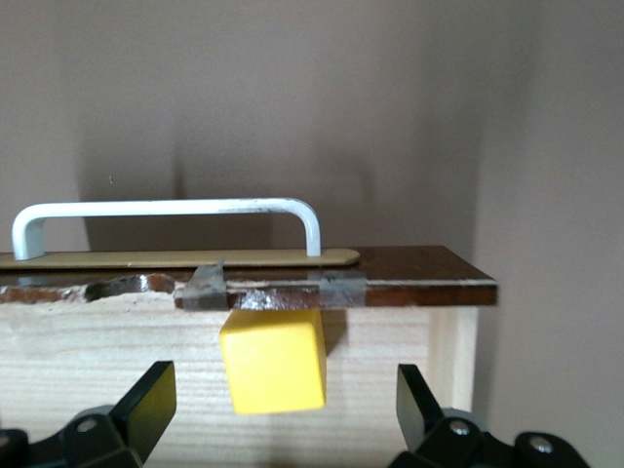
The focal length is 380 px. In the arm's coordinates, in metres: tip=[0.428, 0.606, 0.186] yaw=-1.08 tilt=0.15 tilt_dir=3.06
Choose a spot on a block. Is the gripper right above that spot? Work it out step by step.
Block: at (273, 361)
Going straight down, the gripper lands at: (296, 343)
Offset right in the image: about -0.011 m
Offset up in the image: about -0.011 m
Image right, in the arm's axes = (cos(yaw), sin(yaw)) = (cos(-1.08), sin(-1.08)) = (0.471, -0.882)
Image up, in the arm's axes = (-sin(yaw), cos(yaw)) = (0.882, 0.471)
Move = offset right * image right + offset up * image up = -0.011 * (0.471, -0.882) + (-0.011) * (0.882, 0.471) = (-0.015, 0.005) m
New position = tip + move = (0.428, 0.606) + (-0.015, 0.005) = (0.413, 0.611) m
Length of the move = sqrt((-0.015)^2 + 0.005^2) = 0.016 m
Lined up (within 0.02 m)? 0.016 < 0.02, so yes
